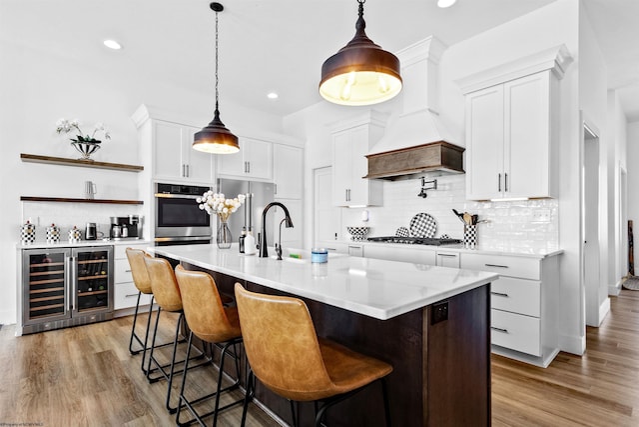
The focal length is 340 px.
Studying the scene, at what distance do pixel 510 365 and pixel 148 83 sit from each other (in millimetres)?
5411

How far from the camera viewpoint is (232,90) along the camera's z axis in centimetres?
512

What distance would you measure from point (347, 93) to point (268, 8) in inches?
69.4

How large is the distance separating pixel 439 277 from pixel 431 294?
0.40 m

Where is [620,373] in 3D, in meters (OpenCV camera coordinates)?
(2.27, 1.20, 2.54)

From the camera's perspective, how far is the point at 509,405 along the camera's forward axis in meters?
2.12

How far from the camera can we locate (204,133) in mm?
2896

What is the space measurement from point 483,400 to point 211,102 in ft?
17.1

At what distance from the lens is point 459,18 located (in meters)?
3.30

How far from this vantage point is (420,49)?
3.79 meters

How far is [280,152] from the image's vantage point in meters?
5.64

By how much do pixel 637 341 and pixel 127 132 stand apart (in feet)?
20.4

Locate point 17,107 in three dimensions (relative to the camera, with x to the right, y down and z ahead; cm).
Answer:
(-348, -122, 389)

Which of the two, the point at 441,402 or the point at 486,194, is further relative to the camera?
the point at 486,194

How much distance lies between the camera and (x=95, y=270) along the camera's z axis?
389 centimetres

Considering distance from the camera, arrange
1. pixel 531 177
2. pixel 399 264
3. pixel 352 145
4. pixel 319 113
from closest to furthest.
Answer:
pixel 399 264 < pixel 531 177 < pixel 352 145 < pixel 319 113

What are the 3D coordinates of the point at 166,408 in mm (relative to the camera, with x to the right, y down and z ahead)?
(-946, 1202, 2082)

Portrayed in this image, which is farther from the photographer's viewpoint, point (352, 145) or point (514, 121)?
point (352, 145)

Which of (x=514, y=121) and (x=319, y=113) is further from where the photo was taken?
(x=319, y=113)

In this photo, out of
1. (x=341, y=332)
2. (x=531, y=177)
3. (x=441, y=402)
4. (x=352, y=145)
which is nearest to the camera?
(x=441, y=402)

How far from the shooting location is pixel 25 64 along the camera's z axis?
155 inches

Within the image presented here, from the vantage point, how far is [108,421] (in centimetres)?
195

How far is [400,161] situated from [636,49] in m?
3.05
